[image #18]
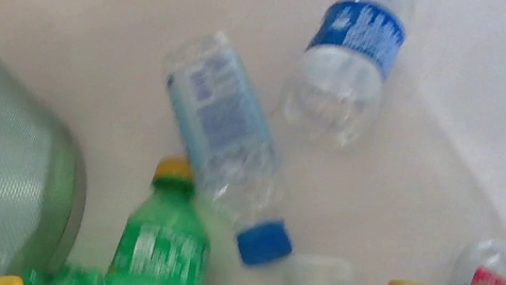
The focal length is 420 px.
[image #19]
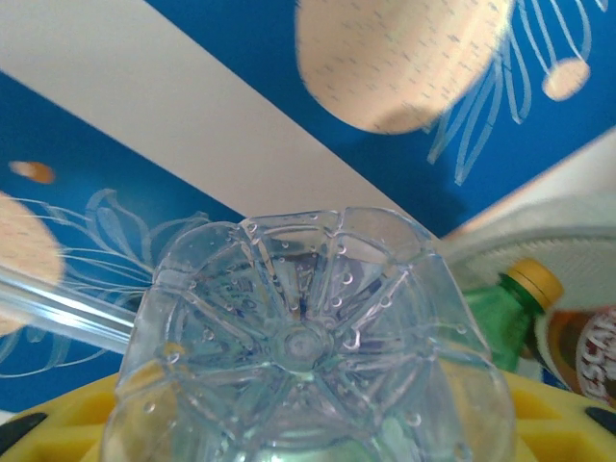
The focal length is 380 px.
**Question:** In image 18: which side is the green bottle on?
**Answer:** left

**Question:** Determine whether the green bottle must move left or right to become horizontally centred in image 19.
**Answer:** left

